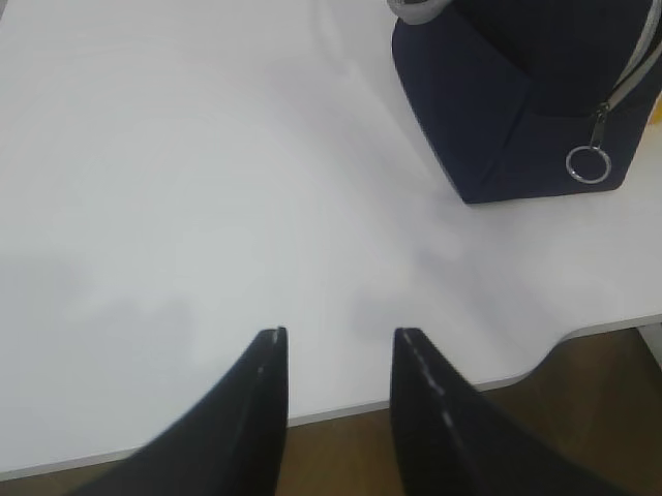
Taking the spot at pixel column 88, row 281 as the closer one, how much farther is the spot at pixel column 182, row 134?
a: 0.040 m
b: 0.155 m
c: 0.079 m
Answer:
c
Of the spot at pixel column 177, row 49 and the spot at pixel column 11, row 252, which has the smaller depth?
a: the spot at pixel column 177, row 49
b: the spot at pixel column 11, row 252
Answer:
b
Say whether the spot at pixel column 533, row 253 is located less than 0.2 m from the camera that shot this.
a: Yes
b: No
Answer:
b
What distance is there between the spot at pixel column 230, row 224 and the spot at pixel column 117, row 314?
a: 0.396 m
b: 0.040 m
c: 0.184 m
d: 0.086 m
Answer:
d
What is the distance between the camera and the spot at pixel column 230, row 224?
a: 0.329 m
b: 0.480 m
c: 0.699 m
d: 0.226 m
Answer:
a
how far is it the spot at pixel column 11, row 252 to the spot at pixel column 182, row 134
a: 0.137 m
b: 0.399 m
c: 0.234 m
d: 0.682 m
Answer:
a
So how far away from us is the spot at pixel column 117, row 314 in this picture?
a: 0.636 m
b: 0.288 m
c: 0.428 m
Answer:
b
